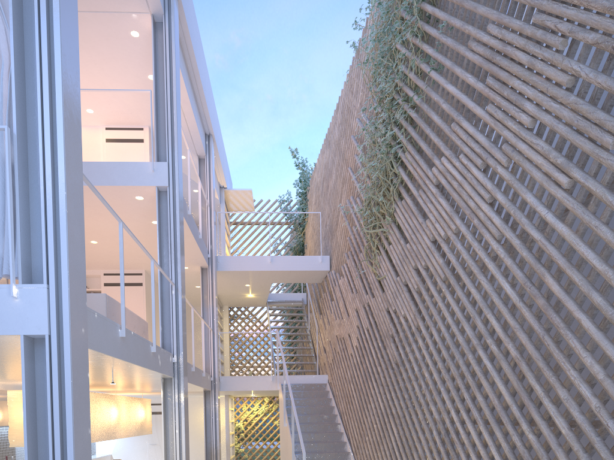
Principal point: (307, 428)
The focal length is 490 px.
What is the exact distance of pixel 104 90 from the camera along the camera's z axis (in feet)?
11.0

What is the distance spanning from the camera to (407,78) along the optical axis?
300 centimetres

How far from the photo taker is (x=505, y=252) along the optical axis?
6.63 feet

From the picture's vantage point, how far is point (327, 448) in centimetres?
460

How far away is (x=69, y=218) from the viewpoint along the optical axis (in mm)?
1629

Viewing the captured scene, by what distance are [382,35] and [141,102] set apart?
84.8 inches

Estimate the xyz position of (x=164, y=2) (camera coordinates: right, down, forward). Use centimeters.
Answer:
(-98, -295, 341)

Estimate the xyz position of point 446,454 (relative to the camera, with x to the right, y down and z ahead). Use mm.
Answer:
(739, 142, 2615)

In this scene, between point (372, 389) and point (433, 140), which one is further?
point (372, 389)

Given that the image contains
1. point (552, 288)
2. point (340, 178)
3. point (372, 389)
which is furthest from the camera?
point (340, 178)

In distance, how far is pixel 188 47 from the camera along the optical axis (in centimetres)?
400

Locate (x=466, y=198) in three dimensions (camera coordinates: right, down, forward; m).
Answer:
(0.75, -1.08, 2.31)

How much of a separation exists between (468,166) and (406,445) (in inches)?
63.0

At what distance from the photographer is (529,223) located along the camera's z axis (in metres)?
1.85

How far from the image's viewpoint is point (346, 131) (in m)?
4.72

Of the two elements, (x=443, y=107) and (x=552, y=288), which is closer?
(x=552, y=288)

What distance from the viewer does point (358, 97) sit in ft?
14.2

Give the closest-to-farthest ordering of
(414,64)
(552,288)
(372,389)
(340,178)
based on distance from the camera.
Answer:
(552,288)
(414,64)
(372,389)
(340,178)

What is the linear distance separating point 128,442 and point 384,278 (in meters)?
5.00

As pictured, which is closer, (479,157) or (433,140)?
(479,157)

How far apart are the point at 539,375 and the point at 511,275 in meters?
3.10

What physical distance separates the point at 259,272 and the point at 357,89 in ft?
6.47

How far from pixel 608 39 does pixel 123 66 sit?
3.80 m
